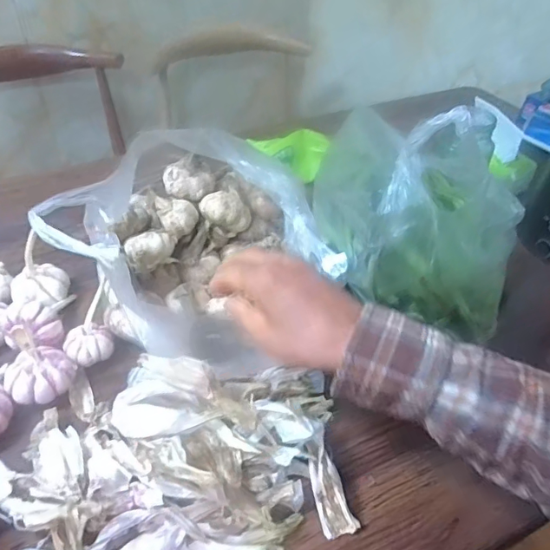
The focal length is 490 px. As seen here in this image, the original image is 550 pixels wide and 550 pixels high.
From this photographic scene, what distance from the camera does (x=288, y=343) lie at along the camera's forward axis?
32.2cm

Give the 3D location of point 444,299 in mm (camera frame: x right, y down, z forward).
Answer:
(129, 19, 373)

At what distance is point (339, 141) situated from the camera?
479 mm

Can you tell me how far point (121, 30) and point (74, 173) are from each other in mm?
731

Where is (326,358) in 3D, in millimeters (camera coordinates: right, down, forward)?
(33, 54, 313)

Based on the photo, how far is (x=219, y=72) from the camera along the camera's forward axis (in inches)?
55.70

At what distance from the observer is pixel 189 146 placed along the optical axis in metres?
0.47

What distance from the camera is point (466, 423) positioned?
0.30 metres

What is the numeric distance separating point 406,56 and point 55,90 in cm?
88.5

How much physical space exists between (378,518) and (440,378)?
153mm

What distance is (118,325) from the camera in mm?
474

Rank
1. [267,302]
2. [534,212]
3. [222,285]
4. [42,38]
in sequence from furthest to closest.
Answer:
[42,38] > [534,212] > [222,285] > [267,302]

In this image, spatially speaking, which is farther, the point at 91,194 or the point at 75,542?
the point at 91,194

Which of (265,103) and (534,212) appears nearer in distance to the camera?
(534,212)

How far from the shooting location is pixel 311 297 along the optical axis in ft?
1.06

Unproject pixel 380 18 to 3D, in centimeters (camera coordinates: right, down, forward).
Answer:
(26.2, -63.8, 122.0)

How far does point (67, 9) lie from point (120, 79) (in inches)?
7.89

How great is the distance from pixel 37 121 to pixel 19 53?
0.25 m

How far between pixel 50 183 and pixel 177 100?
77.6 cm

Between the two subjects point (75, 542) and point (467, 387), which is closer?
point (467, 387)

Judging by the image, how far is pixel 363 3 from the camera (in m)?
1.24

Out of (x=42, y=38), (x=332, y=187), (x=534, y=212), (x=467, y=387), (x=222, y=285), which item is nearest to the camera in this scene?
(x=467, y=387)

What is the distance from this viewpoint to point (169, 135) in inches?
17.89
